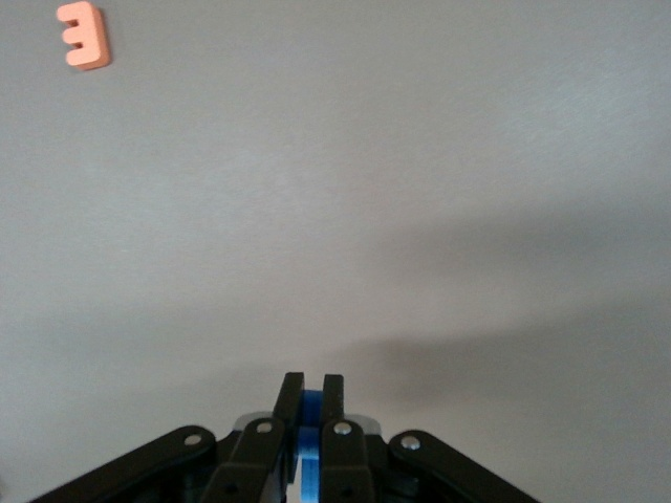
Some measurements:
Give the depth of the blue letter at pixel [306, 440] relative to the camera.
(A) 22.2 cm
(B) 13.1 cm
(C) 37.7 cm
B
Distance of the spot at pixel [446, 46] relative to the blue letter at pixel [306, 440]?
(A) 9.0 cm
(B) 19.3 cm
B
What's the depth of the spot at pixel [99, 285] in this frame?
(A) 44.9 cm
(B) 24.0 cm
B
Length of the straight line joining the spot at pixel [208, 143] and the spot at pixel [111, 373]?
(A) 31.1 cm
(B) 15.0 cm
B
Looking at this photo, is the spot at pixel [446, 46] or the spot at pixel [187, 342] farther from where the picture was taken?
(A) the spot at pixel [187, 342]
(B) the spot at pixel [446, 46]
A
